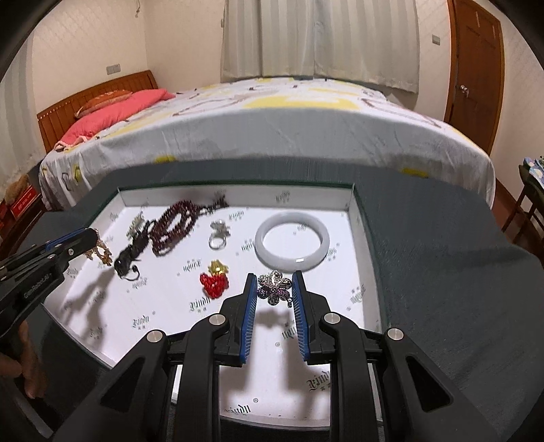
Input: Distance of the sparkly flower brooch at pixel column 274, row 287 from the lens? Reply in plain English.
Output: About 126 mm from the camera.
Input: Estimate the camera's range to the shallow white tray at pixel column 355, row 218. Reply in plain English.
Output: 189 mm, roughly.
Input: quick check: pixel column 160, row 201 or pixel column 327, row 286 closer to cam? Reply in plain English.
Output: I'd say pixel column 327, row 286.
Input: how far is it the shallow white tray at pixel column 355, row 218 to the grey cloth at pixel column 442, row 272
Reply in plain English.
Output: Roughly 106 mm.
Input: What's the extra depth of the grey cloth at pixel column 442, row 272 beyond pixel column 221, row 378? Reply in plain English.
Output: 41 mm behind.
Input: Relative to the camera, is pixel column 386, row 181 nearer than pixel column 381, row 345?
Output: No.
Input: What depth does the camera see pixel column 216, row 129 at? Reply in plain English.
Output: Close to 392 mm.
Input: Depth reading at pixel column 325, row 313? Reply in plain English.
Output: It's about 81 mm away.
